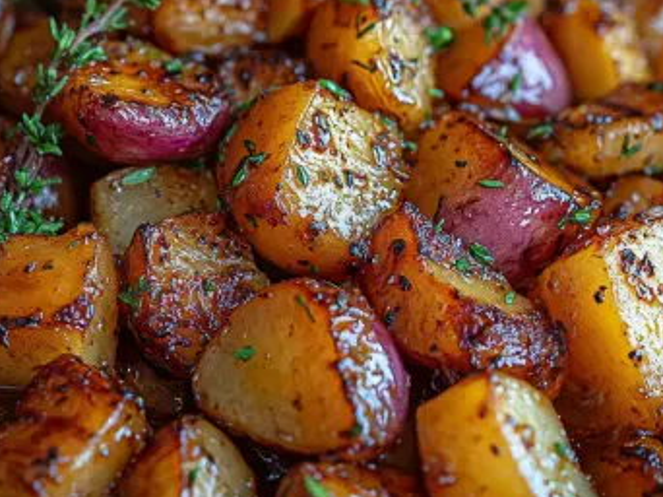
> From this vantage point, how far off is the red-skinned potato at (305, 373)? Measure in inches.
Approx. 14.4 in
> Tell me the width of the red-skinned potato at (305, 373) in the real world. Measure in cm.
Approx. 3.3 cm
